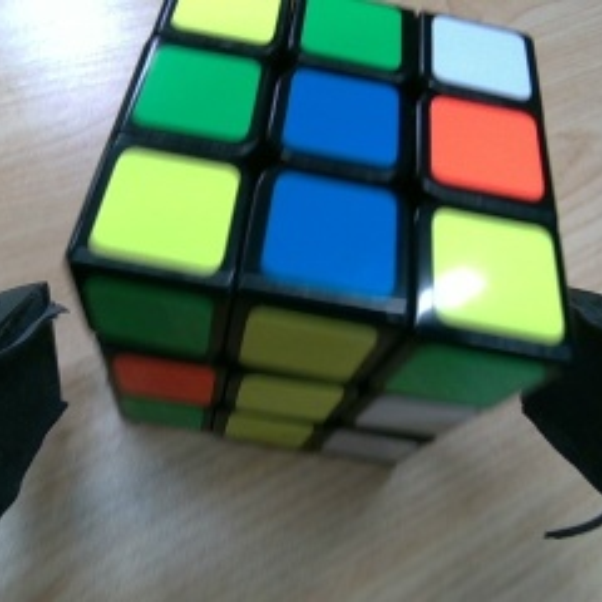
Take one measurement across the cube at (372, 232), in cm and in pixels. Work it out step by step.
Actual size ≈ 5.3 cm
Endpoints: (76, 232), (558, 232)
Apparent size = 558 - 76 = 482 px
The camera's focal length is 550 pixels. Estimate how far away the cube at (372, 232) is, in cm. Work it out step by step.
Depth = focal length * actual size / apparent size = 550 * 5.3 / 482 = 6.0 cm
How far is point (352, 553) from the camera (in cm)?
9.9
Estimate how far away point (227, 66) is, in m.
0.067
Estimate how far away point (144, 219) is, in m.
0.056
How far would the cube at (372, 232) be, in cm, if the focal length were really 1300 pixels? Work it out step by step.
Depth = focal length * actual size / apparent size = 1300 * 5.3 / 482 = 14.3 cm
